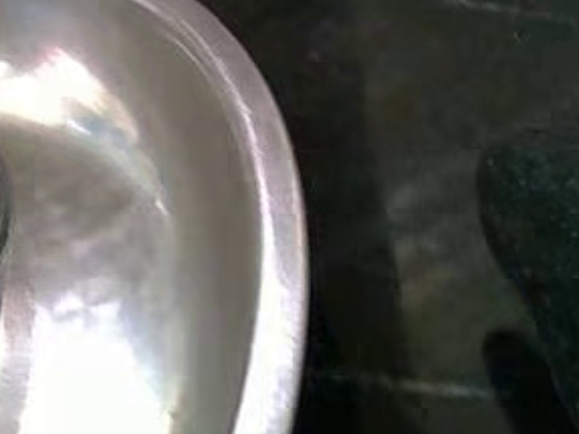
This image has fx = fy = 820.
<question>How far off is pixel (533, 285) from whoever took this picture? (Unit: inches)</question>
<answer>4 in</answer>
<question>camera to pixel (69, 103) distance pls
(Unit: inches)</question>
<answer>7 in</answer>
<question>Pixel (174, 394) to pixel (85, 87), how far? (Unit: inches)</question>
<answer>3 in</answer>
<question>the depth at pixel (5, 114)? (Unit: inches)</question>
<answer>7 in</answer>
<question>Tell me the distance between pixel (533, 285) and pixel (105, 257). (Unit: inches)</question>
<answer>3 in</answer>
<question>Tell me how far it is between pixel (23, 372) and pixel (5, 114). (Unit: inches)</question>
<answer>3 in</answer>
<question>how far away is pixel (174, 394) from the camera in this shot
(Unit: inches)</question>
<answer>5 in</answer>
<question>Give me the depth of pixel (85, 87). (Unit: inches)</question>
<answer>6 in</answer>
